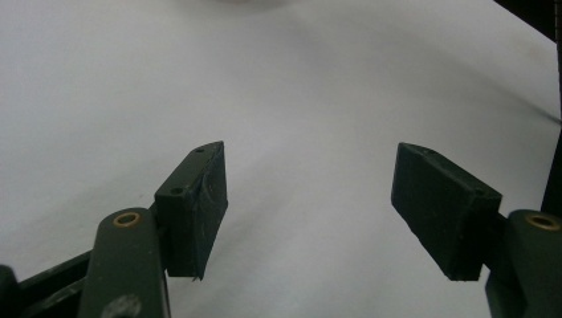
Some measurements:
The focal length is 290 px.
camera range to point 248,276 (m) = 0.136
camera range to point 251,51 (m) = 0.219
camera range to point 135,163 (m) = 0.146
camera range to point 188,150 (m) = 0.159
camera range to point 147,17 (m) = 0.203
